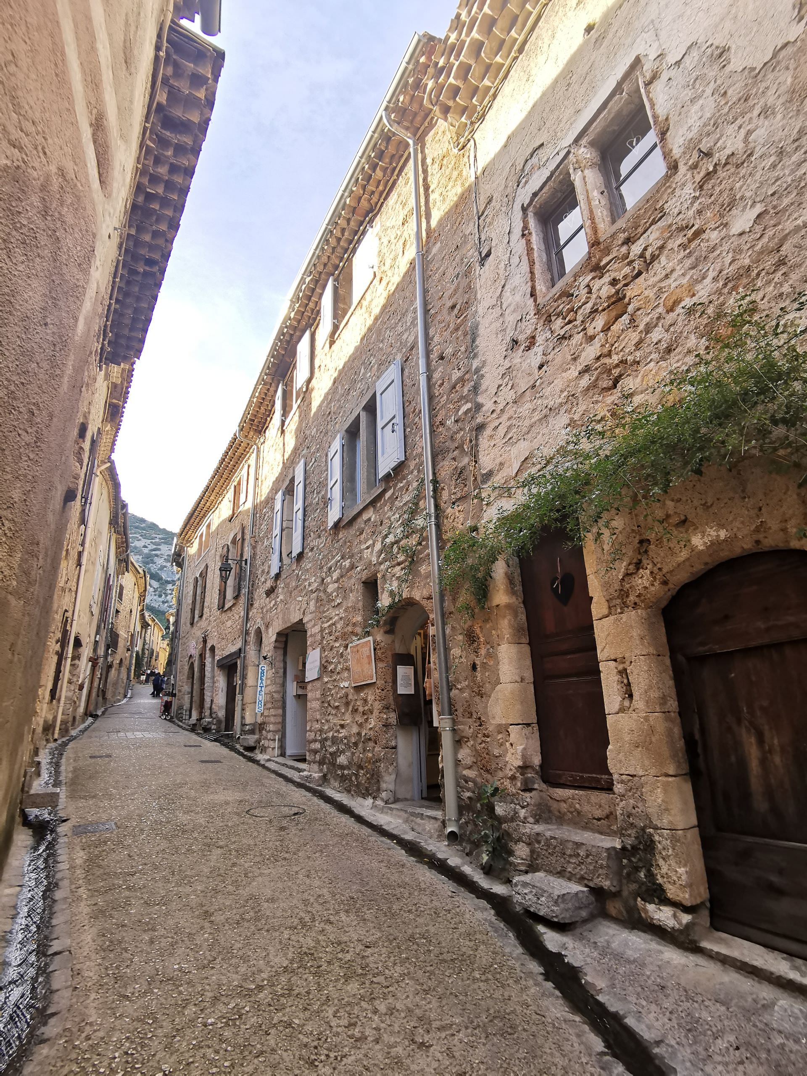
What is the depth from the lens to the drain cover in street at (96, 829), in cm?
421.1
